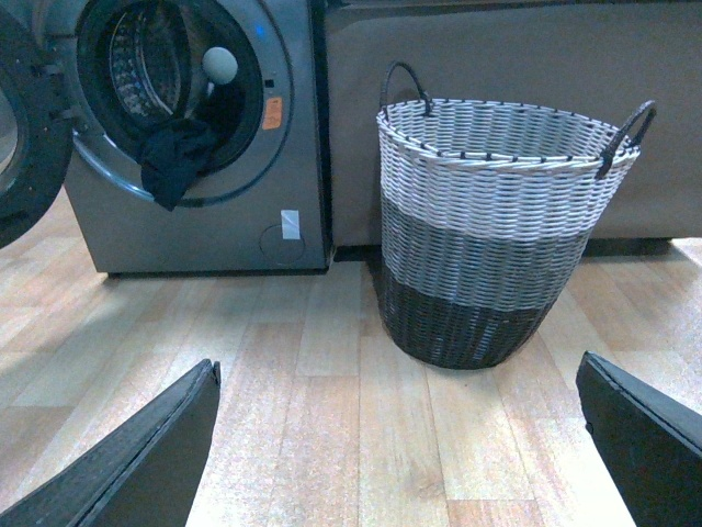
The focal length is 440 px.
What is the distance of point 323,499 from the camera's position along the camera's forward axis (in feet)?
2.032

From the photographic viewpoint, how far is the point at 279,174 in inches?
37.66

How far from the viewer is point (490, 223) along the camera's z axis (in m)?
0.660

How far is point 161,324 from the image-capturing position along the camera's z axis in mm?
988

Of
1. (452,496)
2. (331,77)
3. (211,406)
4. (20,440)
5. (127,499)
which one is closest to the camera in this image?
(127,499)

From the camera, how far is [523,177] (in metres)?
0.610

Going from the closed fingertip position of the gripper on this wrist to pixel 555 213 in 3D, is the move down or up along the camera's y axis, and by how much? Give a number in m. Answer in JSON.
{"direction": "up", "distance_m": 0.104}

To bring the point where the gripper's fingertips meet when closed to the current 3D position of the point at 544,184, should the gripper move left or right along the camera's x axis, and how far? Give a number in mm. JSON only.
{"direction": "right", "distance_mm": 265}

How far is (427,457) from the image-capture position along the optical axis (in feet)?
2.238

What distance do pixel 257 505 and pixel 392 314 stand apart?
1.361 feet

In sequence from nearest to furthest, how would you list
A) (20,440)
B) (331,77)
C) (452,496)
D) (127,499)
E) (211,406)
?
1. (127,499)
2. (211,406)
3. (452,496)
4. (20,440)
5. (331,77)

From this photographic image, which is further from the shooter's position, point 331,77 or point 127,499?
point 331,77

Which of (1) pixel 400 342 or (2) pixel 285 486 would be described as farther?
(1) pixel 400 342

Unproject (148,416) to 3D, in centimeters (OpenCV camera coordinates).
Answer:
(-3.7, 2.7, 8.0)

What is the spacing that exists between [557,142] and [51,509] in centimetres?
99.6

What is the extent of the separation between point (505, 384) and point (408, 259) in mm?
302

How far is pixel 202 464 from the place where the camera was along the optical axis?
0.092 m

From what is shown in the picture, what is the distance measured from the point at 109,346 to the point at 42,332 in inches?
7.23

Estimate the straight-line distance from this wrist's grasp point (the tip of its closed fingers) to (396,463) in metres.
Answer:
0.639

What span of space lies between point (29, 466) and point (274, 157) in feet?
2.289

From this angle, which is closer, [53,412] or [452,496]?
[452,496]

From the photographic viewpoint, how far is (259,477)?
650 mm

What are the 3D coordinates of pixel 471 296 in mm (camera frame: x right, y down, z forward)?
(202, 48, 739)

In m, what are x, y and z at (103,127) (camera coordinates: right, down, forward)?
(-0.526, -0.299, 0.919)

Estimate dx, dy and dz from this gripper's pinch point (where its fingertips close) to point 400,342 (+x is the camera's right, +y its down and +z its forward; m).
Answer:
(0.092, 0.124, 0.778)

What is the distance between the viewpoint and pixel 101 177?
988mm

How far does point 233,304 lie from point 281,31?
600 millimetres
